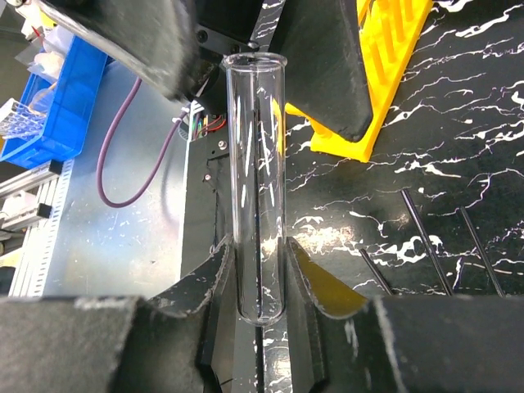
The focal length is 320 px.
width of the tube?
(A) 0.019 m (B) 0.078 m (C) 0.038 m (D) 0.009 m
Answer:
(A)
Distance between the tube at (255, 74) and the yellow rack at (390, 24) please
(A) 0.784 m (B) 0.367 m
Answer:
(B)
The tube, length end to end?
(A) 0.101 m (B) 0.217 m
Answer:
(A)
